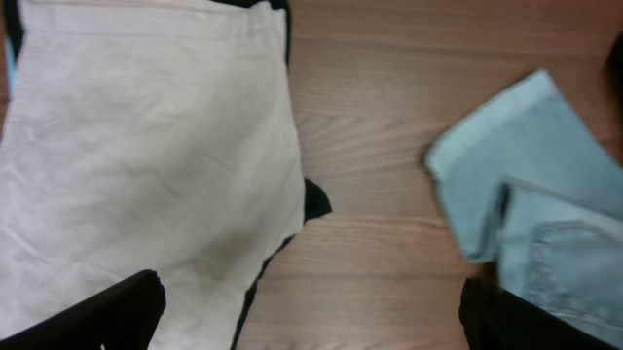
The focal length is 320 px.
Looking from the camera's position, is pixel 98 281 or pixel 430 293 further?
pixel 430 293

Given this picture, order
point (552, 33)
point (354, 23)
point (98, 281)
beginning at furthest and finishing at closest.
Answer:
point (552, 33) > point (354, 23) > point (98, 281)

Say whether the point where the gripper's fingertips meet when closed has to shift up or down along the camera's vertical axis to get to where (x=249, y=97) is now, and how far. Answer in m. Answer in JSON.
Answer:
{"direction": "up", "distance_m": 0.116}

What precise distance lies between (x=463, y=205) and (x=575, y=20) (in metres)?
0.28

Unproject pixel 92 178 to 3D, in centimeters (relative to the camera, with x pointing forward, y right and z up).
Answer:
(31.4, -22.1, -0.2)

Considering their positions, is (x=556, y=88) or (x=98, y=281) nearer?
(x=98, y=281)

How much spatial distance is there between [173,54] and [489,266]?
1.507ft

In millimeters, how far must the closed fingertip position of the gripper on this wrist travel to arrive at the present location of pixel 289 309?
323

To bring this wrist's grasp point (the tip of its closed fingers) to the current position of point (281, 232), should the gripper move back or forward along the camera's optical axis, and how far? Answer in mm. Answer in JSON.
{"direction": "forward", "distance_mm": 259}

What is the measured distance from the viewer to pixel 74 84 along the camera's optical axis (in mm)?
322

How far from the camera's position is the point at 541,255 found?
0.40m

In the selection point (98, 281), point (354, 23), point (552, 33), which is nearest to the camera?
point (98, 281)

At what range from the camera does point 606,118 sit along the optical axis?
415 mm

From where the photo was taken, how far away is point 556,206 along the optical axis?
1.296 ft

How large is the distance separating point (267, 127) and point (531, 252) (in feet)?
1.19

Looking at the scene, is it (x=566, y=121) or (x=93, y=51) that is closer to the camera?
(x=93, y=51)

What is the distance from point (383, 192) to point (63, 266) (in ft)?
1.15

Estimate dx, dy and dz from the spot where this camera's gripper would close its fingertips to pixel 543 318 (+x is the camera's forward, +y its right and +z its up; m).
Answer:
(-0.029, 0.050, 0.003)

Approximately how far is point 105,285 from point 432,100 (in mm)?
418

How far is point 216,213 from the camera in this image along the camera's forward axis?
333mm

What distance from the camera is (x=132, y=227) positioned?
0.32 metres

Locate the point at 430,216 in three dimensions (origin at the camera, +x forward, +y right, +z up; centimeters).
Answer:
(39.9, 14.9, -5.1)

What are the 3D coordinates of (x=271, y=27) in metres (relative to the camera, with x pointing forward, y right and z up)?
(0.324, -0.043, 0.153)

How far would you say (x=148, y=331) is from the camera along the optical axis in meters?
0.09

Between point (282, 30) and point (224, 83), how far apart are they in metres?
0.08

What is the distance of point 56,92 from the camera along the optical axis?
31.9 cm

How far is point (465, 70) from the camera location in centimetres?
39.1
